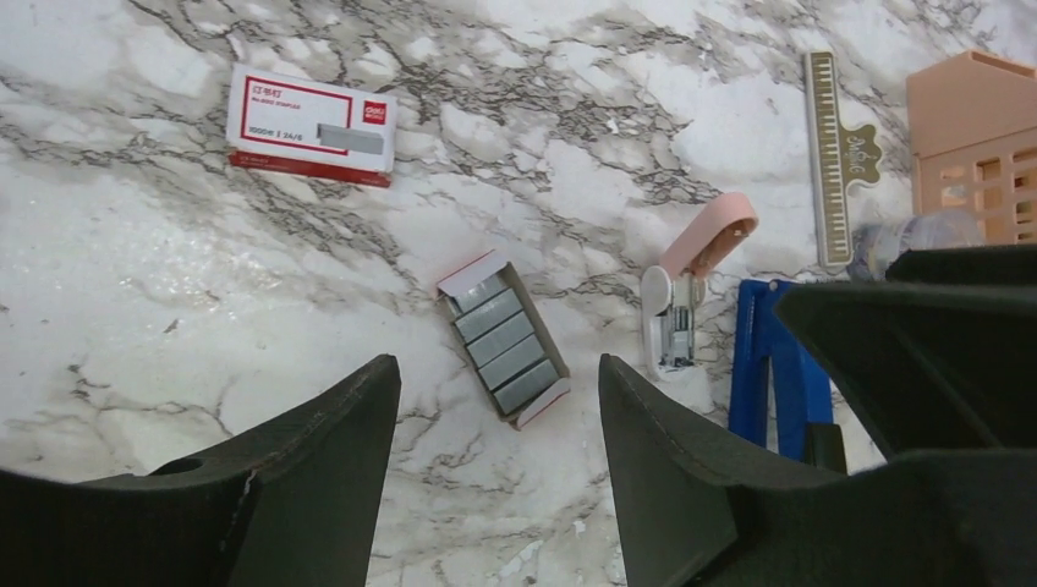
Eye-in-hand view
A grasp on the box @ 312,124 requires a jaw opening of about 4.0 cm.
As the crow flies, the bench @ 184,307 to the box @ 312,124 is 9.4 cm.
The depth of the box @ 312,124 is 22.7 cm.
